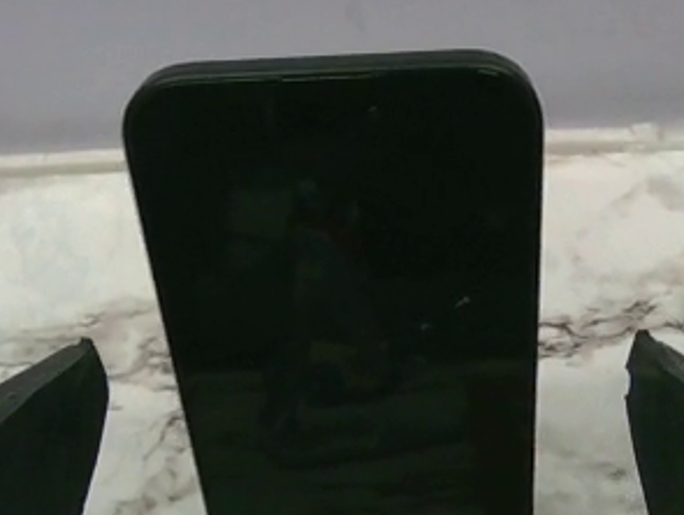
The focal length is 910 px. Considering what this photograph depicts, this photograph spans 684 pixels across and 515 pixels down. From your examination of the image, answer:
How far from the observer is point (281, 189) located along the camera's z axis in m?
0.162

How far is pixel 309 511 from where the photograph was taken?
0.203 metres

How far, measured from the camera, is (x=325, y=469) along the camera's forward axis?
0.196m

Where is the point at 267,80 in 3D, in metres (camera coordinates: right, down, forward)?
(-0.012, -0.029, 0.151)

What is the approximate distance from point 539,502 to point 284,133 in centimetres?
16.6

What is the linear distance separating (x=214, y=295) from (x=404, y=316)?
1.45 inches

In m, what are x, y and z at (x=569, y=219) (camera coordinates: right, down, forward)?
(0.083, -0.014, 0.327)

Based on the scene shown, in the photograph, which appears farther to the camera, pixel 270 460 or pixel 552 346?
pixel 552 346

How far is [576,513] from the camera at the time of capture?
0.881 feet

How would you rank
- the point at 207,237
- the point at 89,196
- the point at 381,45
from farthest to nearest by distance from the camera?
1. the point at 89,196
2. the point at 381,45
3. the point at 207,237

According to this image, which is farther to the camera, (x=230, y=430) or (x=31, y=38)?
(x=31, y=38)

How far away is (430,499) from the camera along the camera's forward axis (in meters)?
0.196

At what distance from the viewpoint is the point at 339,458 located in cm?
19.3

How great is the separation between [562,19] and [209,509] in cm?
20.3

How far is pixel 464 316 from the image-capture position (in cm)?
16.9

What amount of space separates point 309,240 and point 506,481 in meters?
0.070

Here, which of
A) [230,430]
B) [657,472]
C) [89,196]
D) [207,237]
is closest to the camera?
[657,472]

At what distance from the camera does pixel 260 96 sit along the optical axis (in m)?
0.153

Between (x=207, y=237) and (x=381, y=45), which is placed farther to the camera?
(x=381, y=45)

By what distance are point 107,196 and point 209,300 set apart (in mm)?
194

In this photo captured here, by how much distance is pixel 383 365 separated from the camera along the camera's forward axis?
0.586ft

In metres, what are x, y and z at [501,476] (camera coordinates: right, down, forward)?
(0.034, 0.046, 0.191)
